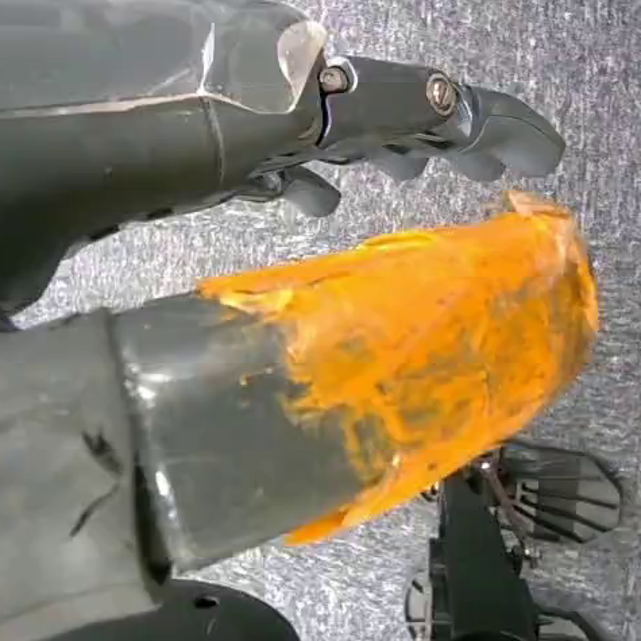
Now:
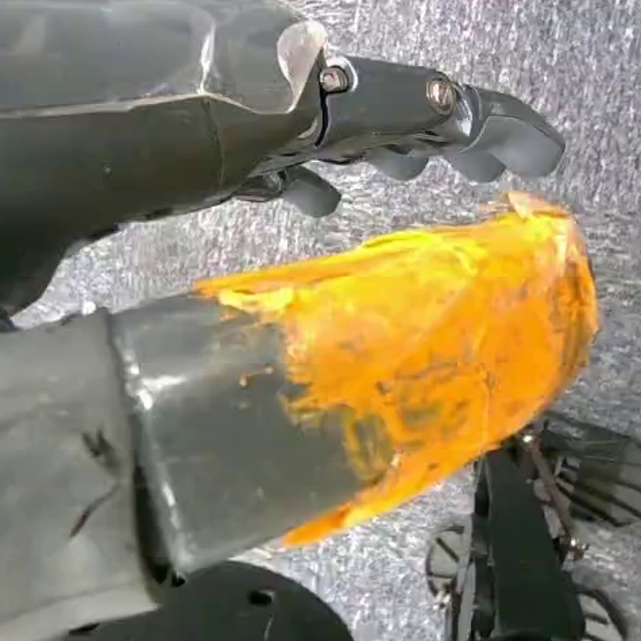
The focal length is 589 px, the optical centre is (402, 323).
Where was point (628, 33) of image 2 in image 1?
[531, 84]
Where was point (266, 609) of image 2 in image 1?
[209, 611]
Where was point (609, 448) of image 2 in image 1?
[564, 466]
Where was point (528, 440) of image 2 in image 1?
[486, 467]
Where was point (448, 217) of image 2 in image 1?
hidden
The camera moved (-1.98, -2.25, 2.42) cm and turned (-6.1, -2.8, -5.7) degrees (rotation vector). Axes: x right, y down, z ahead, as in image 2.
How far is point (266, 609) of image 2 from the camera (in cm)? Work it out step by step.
Same point in image 1: (209, 611)
Lens distortion: small
Corrected for the turn = (209, 611) rotated by (6.1, 2.8, 5.7) degrees = (225, 516)
Parallax in y = 516 − 609 = -93 px
Pixels from centre = 516 − 323 = 193 px
Depth = (focal length × move down − pixels from centre × move ahead) / parallax = (589 × (-2.25) − 193 × 2.42) / (-93) = (-1325.25 − 467.06) / (-93) = -1792.31 / (-93) = 19.3 cm
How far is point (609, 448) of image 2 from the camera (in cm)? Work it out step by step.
Same point in image 1: (564, 466)
Lens distortion: small
Corrected for the turn = (564, 466) rotated by (6.1, 2.8, 5.7) degrees = (580, 419)
Parallax in x = 580 − 609 = -29 px
Pixels from centre = 580 − 402 = 178 px
Depth = (focal length × move right − pixels from centre × move ahead) / parallax = (589 × (-1.98) − 178 × 2.42) / (-29) = (-1166.22 − 430.76) / (-29) = -1596.98 / (-29) = 55.1 cm
